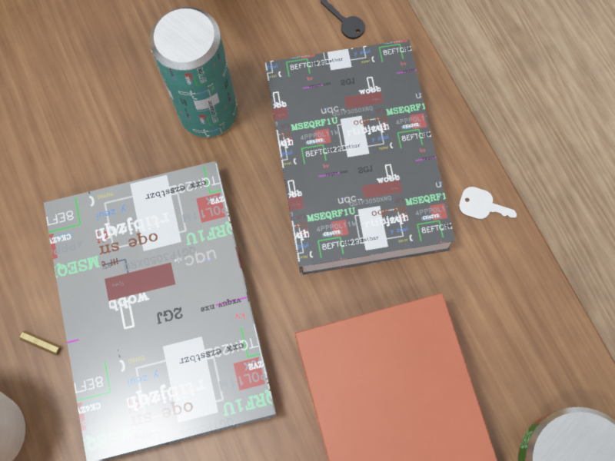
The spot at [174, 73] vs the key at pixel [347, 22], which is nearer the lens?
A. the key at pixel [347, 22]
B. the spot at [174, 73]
B
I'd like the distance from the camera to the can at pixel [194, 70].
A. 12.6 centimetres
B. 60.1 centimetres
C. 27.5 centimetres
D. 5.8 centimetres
B
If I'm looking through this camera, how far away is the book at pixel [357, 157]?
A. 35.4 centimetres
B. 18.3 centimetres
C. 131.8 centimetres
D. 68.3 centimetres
D
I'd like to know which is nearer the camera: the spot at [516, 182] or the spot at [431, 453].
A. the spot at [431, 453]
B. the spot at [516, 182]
A
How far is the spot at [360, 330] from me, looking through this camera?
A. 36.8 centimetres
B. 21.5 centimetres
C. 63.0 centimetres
C
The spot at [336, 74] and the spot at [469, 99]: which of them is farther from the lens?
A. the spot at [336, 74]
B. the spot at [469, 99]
B
